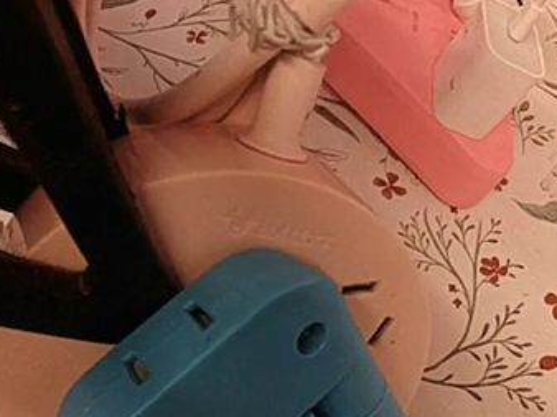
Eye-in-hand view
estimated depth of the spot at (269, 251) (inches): 3.7
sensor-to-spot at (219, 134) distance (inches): 4.1
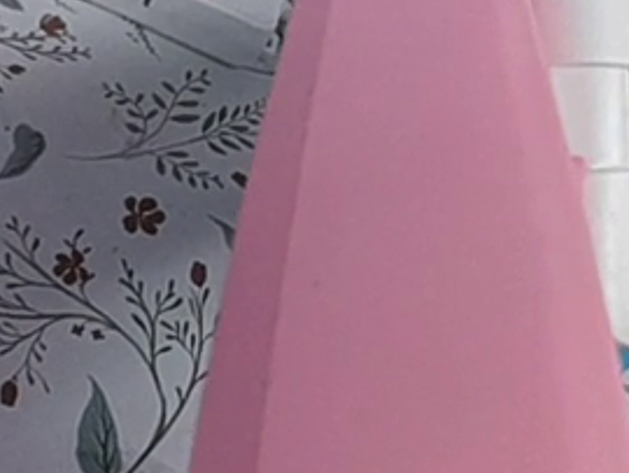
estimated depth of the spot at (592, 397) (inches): 2.0
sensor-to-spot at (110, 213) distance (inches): 10.9
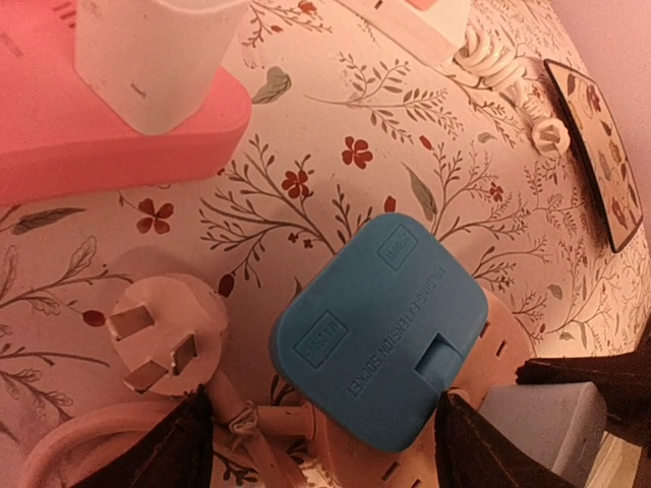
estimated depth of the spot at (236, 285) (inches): 4.8
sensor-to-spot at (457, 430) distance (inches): 3.0
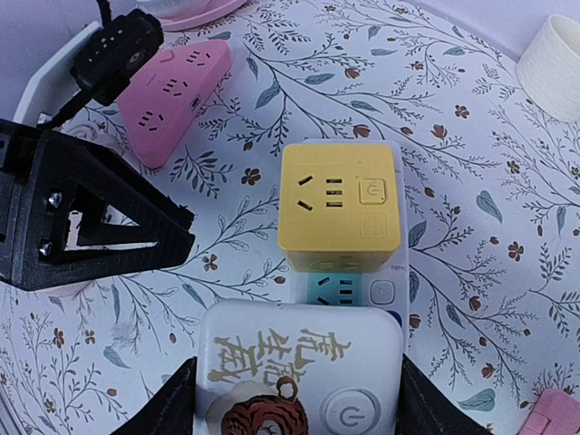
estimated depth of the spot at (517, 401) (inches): 6.7
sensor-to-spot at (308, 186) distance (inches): 5.9
